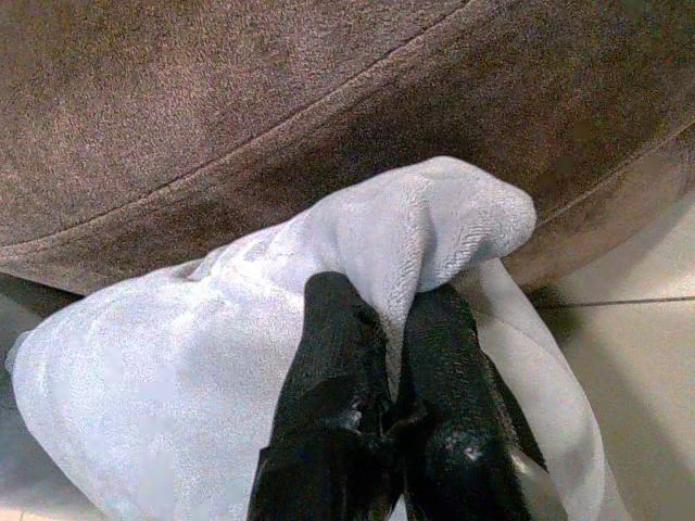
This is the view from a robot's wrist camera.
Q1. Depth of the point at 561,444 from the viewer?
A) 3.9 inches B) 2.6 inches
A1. A)

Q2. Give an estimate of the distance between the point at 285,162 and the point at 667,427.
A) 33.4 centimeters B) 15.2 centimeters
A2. A)

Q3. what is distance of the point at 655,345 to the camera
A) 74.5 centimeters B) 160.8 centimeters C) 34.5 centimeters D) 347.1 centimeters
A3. C)

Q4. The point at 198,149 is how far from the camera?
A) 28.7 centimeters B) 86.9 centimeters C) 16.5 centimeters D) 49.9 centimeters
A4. C)

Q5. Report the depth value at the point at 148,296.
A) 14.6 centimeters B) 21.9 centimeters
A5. A)

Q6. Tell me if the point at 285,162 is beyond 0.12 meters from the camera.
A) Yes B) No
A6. A)

